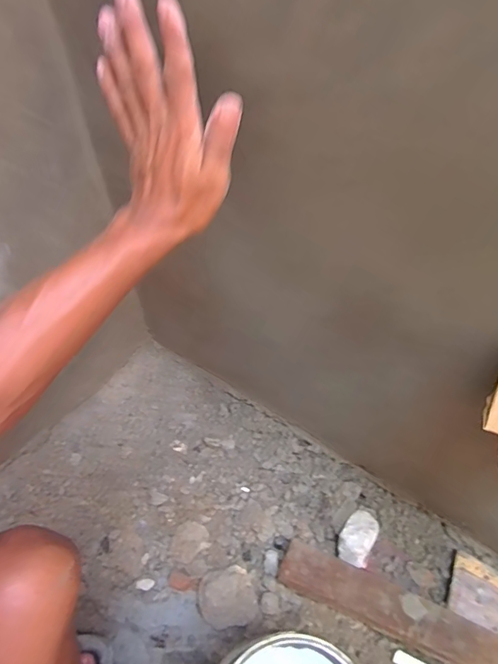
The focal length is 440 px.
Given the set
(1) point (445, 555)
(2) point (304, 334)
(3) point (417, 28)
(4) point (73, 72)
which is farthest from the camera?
(1) point (445, 555)

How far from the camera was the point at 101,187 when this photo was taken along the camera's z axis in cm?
51.8

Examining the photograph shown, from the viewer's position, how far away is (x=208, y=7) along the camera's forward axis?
1.020ft

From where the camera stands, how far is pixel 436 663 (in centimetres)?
62.4

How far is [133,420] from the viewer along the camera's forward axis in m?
0.80

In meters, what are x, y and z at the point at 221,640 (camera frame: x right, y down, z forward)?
(-0.038, 0.433, 0.617)

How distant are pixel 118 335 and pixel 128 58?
491 millimetres

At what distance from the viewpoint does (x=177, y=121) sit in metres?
0.33

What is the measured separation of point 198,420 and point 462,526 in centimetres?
46.8

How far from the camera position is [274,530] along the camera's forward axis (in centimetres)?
70.2

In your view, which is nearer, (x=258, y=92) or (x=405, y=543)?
(x=258, y=92)

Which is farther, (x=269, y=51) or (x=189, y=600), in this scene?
(x=189, y=600)

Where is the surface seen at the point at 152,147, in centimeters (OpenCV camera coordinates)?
(-7.4, -14.3, 33.9)

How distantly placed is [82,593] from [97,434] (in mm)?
245

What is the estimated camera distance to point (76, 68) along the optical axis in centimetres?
42.0

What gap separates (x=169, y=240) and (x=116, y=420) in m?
0.53

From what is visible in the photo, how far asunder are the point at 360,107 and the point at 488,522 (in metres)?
0.65

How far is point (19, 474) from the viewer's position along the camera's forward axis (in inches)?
28.78

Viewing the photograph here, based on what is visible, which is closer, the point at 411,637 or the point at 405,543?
the point at 411,637

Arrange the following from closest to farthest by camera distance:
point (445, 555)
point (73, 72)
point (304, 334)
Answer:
point (73, 72), point (304, 334), point (445, 555)

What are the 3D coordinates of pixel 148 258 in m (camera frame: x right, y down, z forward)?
(-0.080, -0.059, 0.352)

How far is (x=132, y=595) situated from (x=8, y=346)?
512 mm

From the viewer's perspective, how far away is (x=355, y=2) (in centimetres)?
25.9
